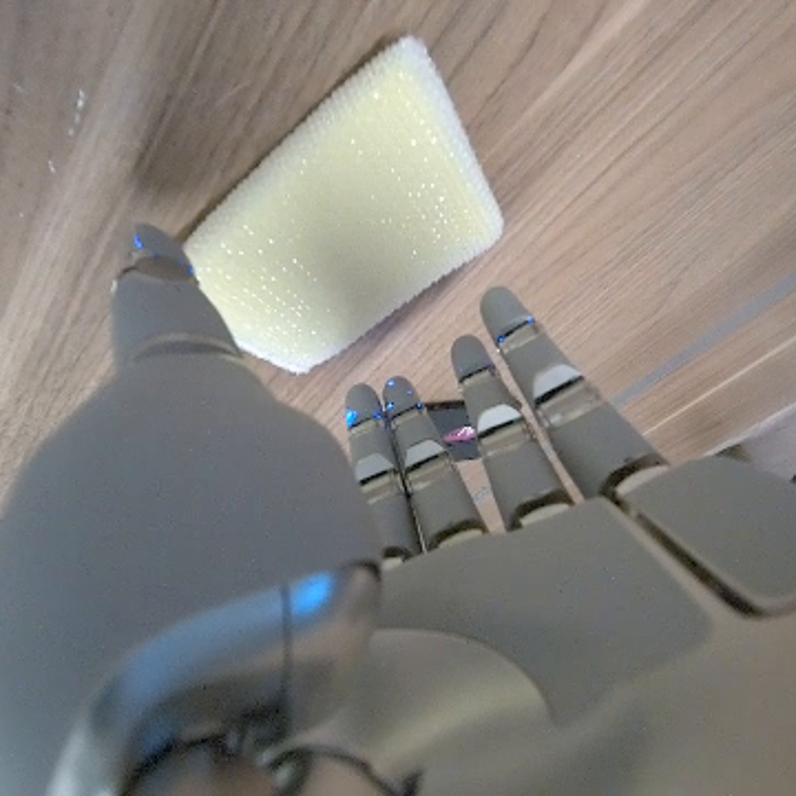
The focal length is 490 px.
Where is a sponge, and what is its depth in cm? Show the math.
Location: (363, 211)
Edge pixels: (289, 135), (406, 302)
Size in pixels = sqrt((406 - 289)^2 + (302 - 135)^2) = 204 px
Physical size ≈ 6.6 cm
Depth = focal length * physical size / size in pixels = 490 * 6.6 / 204 = 15.9 cm
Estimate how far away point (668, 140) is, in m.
0.19
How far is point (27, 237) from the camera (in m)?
0.15
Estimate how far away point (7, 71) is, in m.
0.12
